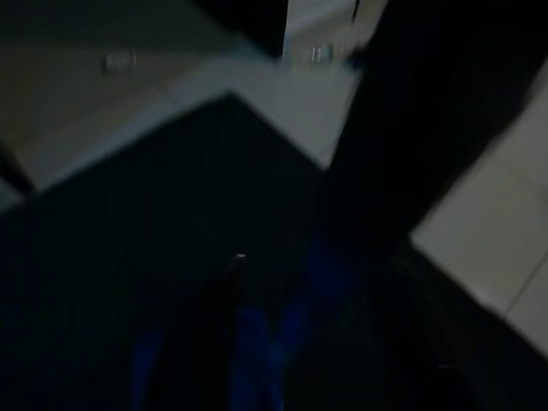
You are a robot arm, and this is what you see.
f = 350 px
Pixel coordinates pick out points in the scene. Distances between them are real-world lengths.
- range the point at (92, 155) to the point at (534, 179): 119.3 cm
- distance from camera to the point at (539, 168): 95.7 cm
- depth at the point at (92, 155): 92.1 cm
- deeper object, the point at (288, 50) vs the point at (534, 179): The point at (288, 50)
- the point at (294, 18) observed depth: 110.8 cm
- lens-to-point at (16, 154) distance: 91.3 cm
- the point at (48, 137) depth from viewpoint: 94.7 cm
